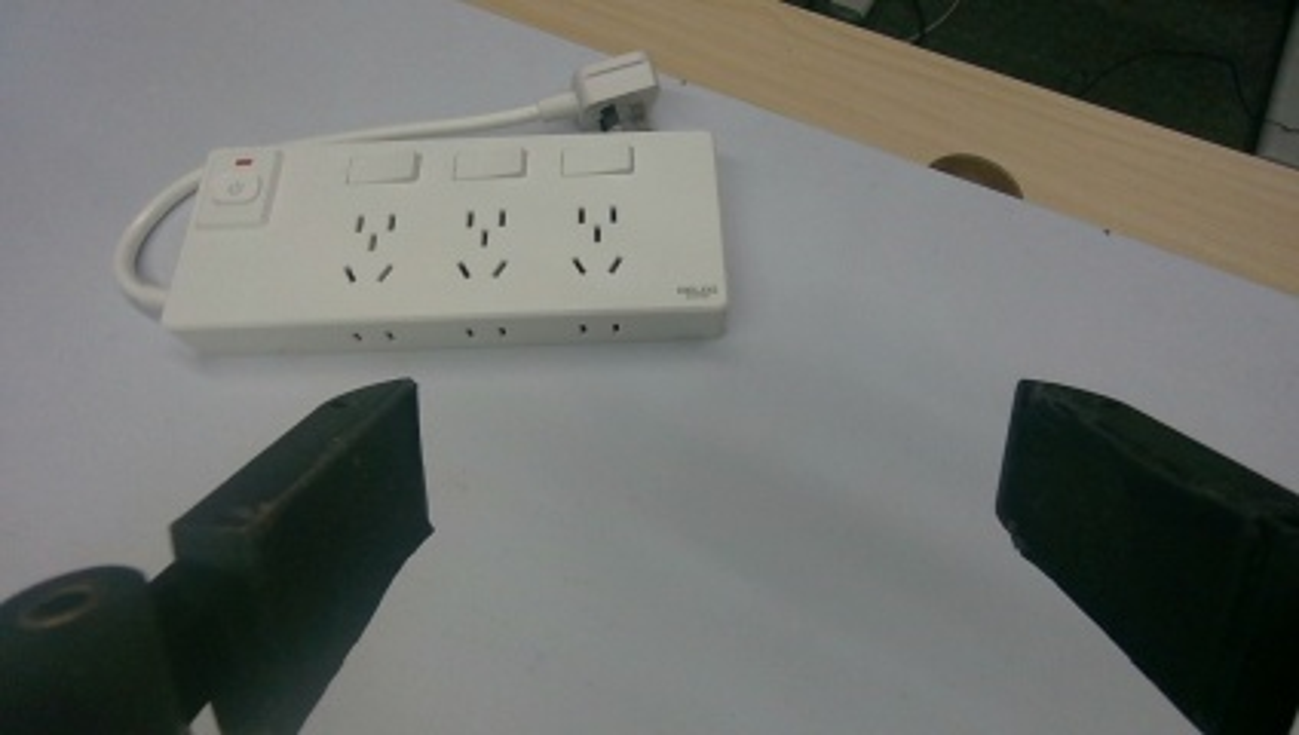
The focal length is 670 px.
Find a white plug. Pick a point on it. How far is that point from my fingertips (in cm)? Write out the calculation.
Where the fingertips would meet: at (700, 418), depth: about 11.2 cm
White plug: at (614, 84), depth: about 27.7 cm
Ahead = object depth - fingertip depth = 27.7 - 11.2 = 16.5 cm
Right of the fingertips: about -2.3 cm
Down from the fingertips: about -12.7 cm
Straight-line distance = sqrt(ahead^2 + right^2 + down^2) = sqrt(16.5^2 + (-2.3)^2 + (-12.7)^2) = 20.9 cm
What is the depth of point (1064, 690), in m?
0.212
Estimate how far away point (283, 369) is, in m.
0.261
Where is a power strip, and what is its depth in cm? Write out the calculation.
Pixel: (488, 240)
Edges: (182, 252), (721, 233)
Size in pixels = sqrt((721 - 182)^2 + (252 - 233)^2) = 539 px
Real size: about 20.8 cm
Depth = focal length * real size / size in pixels = 670 * 20.8 / 539 = 25.9 cm
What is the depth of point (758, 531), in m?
0.233
